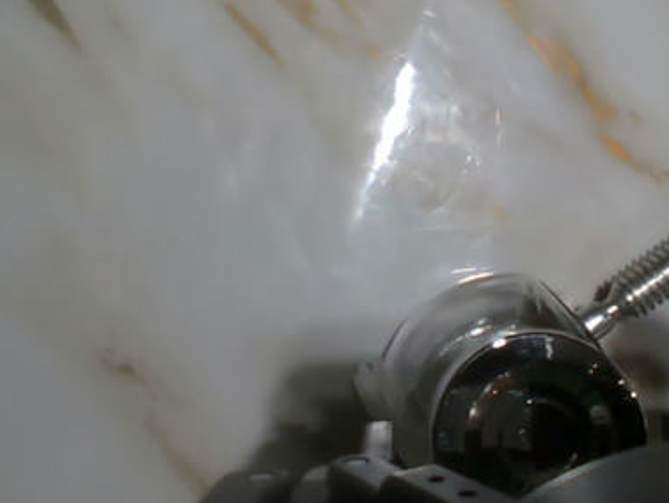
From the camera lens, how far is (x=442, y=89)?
27.9 cm

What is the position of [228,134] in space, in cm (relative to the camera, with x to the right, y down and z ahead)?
(-3.7, -4.1, 28.3)

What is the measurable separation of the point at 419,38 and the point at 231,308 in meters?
0.115

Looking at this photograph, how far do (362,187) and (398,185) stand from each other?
1.2cm

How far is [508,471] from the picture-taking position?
18.8 cm

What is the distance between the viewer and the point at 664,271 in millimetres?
257

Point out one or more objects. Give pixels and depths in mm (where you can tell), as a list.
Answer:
- small clear glass jar [416, 349]
- shiny silvery lid [533, 411]: 188 mm

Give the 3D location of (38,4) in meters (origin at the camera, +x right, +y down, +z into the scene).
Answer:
(-0.102, -0.085, 0.285)

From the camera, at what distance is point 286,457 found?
0.926ft

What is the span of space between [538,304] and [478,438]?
0.172ft

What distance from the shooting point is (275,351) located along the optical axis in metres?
0.282

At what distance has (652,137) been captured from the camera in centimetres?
27.5

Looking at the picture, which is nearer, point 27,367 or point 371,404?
point 371,404

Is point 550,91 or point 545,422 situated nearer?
point 545,422

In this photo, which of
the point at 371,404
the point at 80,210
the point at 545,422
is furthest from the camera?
the point at 80,210

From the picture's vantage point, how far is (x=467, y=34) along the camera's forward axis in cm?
27.8

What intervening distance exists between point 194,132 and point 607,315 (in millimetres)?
154

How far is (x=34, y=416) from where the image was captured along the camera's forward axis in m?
0.287
